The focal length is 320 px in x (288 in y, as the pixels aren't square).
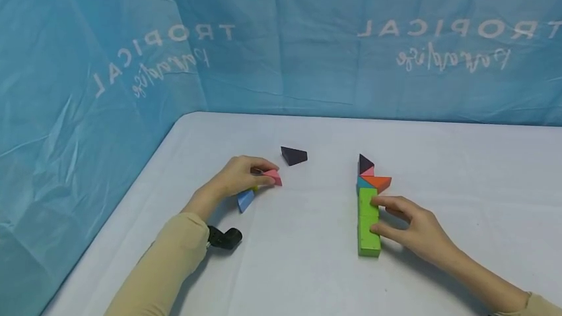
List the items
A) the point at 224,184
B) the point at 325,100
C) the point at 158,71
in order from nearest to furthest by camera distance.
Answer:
the point at 224,184 < the point at 158,71 < the point at 325,100

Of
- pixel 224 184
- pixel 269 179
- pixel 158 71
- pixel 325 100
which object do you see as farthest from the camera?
pixel 325 100

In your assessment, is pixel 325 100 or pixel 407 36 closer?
pixel 407 36

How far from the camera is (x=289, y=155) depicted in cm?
65.0

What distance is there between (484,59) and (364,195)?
0.397 m

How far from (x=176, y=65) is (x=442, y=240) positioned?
0.623m

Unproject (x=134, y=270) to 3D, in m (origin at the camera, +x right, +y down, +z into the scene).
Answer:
(-0.179, 0.153, 0.423)

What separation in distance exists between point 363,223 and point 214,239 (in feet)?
0.760

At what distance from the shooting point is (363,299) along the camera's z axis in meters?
0.453

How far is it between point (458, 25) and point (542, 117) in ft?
1.069

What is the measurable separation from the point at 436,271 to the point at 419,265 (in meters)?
0.024

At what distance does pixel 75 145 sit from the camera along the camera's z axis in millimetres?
480

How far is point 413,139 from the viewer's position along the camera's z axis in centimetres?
68.9

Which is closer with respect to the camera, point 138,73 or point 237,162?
point 237,162

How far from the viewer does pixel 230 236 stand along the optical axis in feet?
1.727

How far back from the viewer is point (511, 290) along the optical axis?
0.387 metres

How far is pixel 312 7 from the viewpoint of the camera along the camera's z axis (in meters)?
0.589

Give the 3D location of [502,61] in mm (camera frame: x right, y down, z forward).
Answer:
(439, -212, 595)

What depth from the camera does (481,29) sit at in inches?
22.37

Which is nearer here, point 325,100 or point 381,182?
point 381,182

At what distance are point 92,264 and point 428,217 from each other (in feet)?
1.704

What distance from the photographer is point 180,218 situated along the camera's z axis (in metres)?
0.480

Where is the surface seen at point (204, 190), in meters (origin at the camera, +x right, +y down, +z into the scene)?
(-0.122, 0.057, 0.532)
